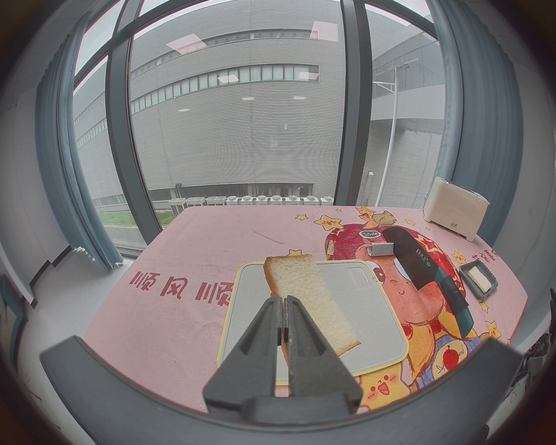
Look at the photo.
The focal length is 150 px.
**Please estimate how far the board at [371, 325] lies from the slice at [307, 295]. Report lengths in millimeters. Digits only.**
177

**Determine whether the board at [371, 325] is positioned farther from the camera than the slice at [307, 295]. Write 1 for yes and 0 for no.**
1

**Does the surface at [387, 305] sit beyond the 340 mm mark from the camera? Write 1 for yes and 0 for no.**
0

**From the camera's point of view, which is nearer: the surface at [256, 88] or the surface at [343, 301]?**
surface at [343, 301]

